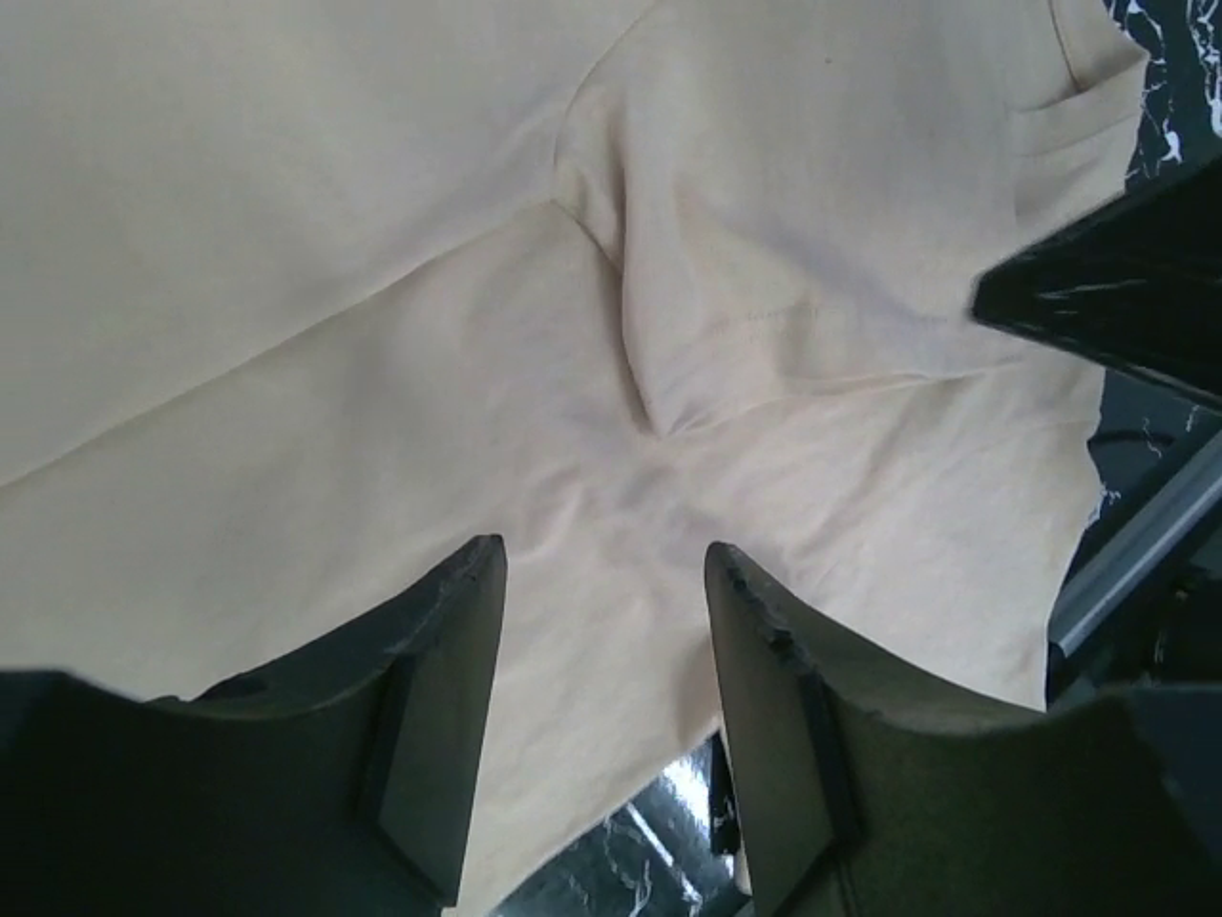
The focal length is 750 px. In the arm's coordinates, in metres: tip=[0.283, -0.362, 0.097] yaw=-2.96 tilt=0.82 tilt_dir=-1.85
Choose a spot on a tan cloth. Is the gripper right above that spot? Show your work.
Tan cloth: pixel (596, 281)
Spot straight below the gripper: (488, 492)
Offset right in the picture: about 0.033 m
Offset up in the picture: about 0.063 m
Picture right, in the arm's axes = (cos(yaw), sin(yaw)) = (cos(-2.96), sin(-2.96)) = (-0.984, -0.181)
Picture up, in the arm's axes = (-sin(yaw), cos(yaw)) = (0.181, -0.984)
Move = offset right * picture right + offset up * picture up = 0.033 * (-0.984, -0.181) + 0.063 * (0.181, -0.984) = (-0.021, -0.068) m
Target = tip + move = (0.283, -0.362) + (-0.021, -0.068) = (0.262, -0.430) m
Distance to move = sqrt((-0.021)^2 + (-0.068)^2) = 0.071 m
Lined up (within 0.02 m)? 0.071 >= 0.02, so no
